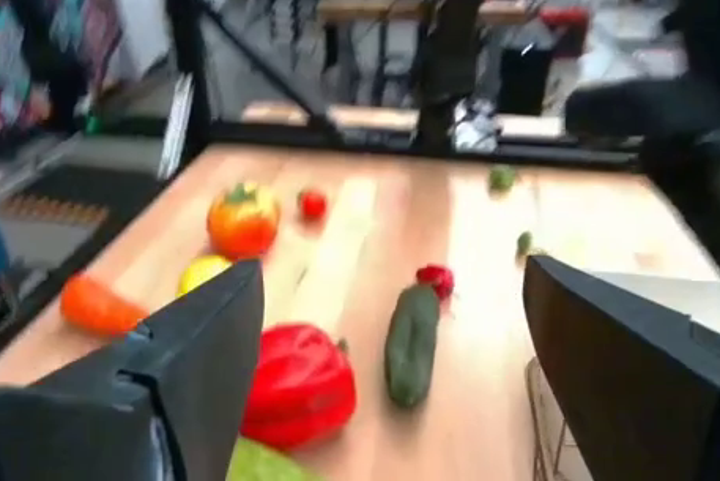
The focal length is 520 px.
Relative to where the jaws point in the wrist view, the green cucumber seen at (410,346) is 0.190 m down.
Relative to where the jaws point in the wrist view, the red pepper seen at (301,401) is 0.183 m down.
The lateral correction needed for the red pepper seen at (301,401) is to the left.
